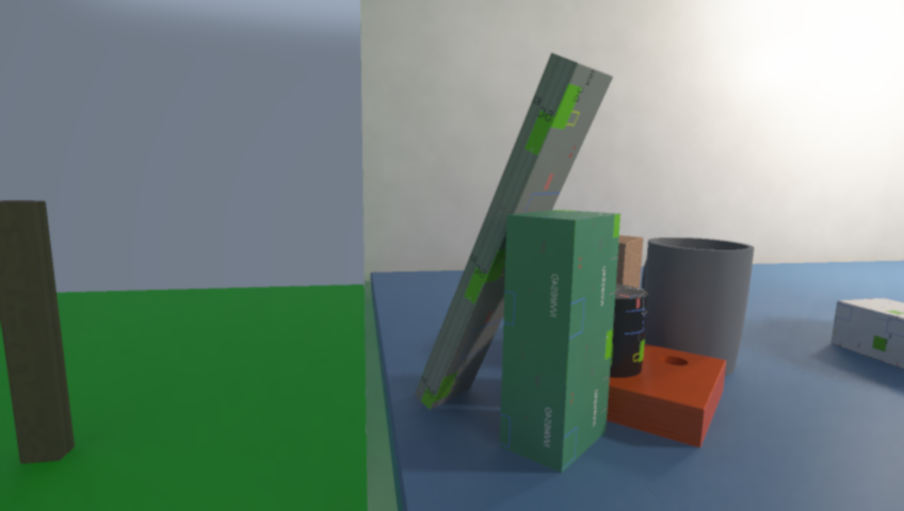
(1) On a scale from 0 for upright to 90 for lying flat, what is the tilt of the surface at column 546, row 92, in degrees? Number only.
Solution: 0
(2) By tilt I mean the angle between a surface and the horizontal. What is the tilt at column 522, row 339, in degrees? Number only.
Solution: 90
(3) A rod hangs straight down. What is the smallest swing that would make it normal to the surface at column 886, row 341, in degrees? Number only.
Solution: 90
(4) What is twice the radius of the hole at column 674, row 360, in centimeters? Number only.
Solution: 1.9
